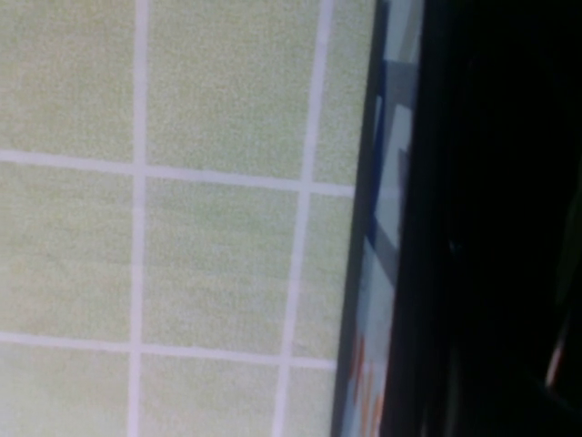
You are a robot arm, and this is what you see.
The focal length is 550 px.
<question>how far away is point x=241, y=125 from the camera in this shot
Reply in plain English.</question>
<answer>Looking through the camera, point x=241, y=125 is about 5.3 inches away.</answer>
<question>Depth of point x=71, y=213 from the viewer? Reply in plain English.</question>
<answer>Along the camera's viewing axis, point x=71, y=213 is 5.5 inches out.</answer>
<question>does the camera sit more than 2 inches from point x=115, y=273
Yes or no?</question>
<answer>Yes.</answer>
